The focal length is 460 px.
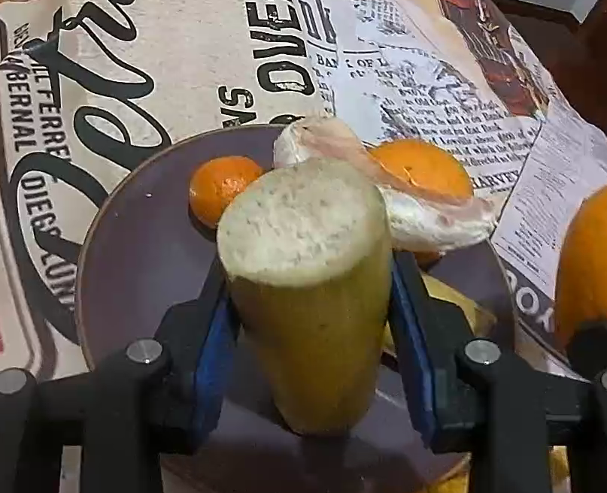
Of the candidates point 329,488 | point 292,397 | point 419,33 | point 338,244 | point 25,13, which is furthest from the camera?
point 419,33

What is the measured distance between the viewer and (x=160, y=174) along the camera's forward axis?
0.682ft

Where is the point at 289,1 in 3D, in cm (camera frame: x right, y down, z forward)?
(-1.1, -18.5, 31.7)

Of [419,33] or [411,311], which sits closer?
[411,311]

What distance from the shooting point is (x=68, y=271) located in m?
0.18

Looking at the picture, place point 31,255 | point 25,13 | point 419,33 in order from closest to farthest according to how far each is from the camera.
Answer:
point 31,255 < point 25,13 < point 419,33

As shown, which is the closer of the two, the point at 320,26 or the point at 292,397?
the point at 292,397

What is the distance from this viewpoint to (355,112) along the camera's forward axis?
0.30 metres

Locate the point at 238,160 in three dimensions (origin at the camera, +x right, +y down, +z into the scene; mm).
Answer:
(-29, -37, 200)

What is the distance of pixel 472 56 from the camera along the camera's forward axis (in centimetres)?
36.7

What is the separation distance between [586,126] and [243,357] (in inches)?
15.17

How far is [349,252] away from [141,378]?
0.144 ft

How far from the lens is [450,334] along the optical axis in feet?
0.28

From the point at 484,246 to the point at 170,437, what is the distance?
0.20 m

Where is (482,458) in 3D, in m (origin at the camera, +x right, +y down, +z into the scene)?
(0.025, 0.033, 0.060)

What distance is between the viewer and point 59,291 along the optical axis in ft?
0.56

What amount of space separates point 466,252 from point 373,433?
0.10m

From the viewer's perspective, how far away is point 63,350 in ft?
0.52

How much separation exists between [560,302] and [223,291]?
0.306ft

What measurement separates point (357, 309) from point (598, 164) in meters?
0.34

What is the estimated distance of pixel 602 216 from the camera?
0.11m

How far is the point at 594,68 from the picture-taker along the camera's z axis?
172.4cm
